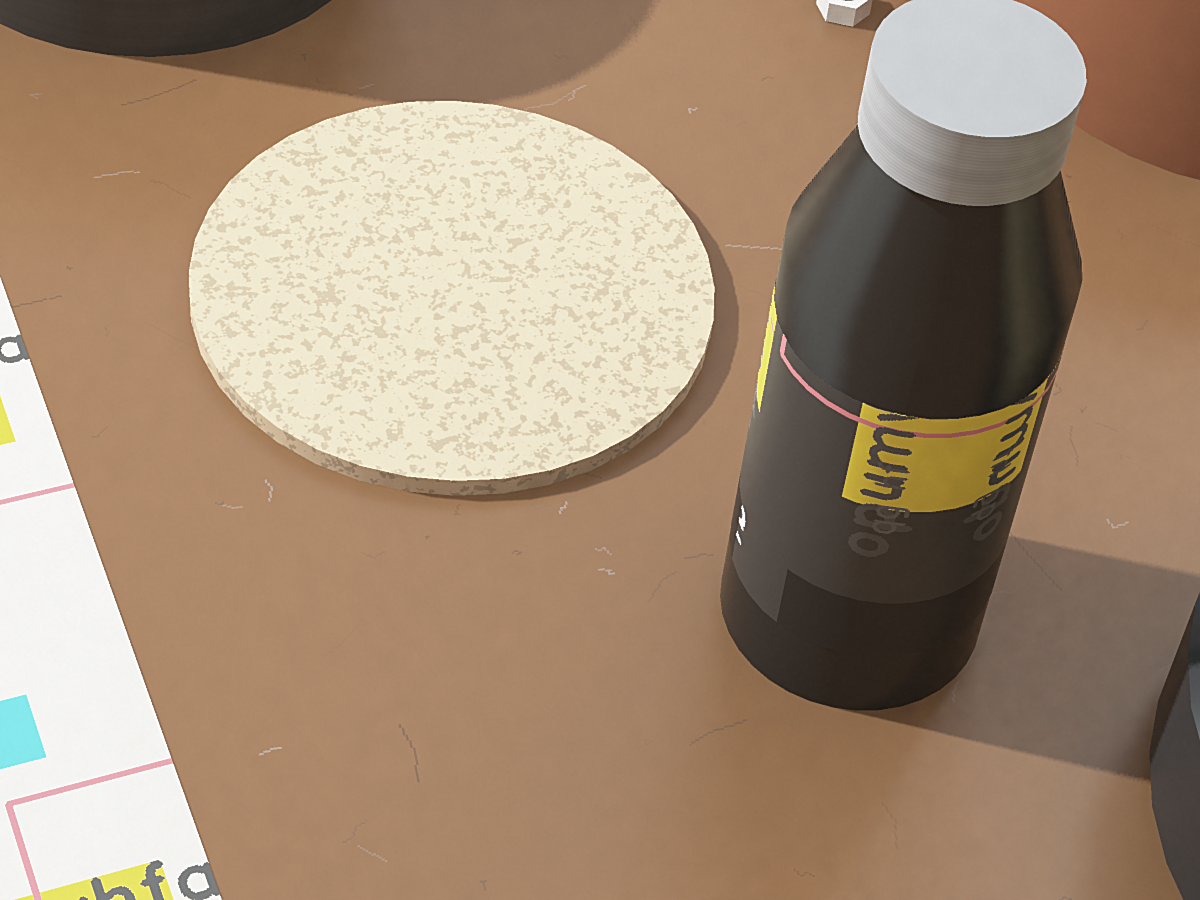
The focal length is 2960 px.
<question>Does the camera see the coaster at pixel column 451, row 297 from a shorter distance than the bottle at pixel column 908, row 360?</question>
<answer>No</answer>
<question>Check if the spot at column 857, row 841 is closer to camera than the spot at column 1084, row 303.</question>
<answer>Yes</answer>
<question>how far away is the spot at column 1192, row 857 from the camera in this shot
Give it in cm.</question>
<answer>Approx. 45.8 cm</answer>
